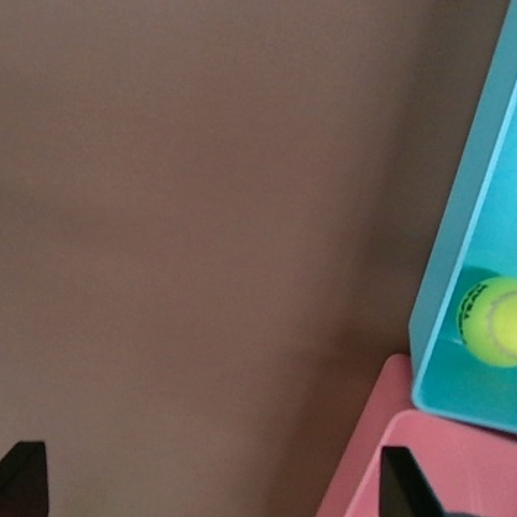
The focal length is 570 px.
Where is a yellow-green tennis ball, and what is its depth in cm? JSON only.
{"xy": [504, 322], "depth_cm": 40.8}
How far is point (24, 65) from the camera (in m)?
0.427
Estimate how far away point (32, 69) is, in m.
0.428
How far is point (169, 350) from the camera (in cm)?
50.0
